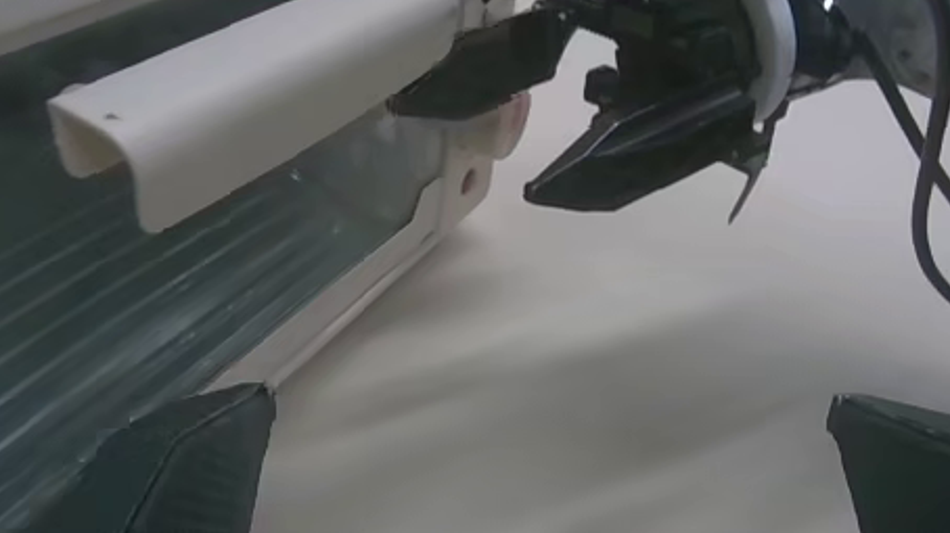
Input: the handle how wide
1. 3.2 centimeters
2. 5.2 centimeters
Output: 1
